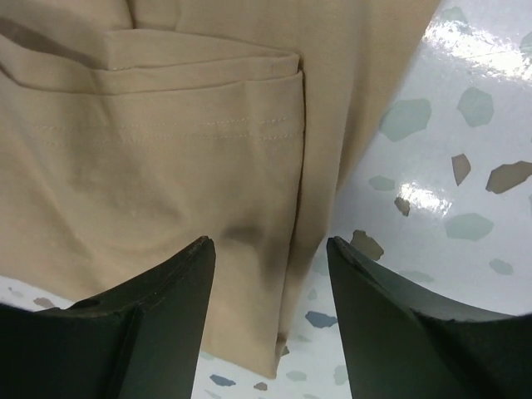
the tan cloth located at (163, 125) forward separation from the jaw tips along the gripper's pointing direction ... 4.1 cm
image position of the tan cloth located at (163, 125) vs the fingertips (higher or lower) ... higher
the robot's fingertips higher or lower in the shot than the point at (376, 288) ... higher
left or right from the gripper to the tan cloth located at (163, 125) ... left
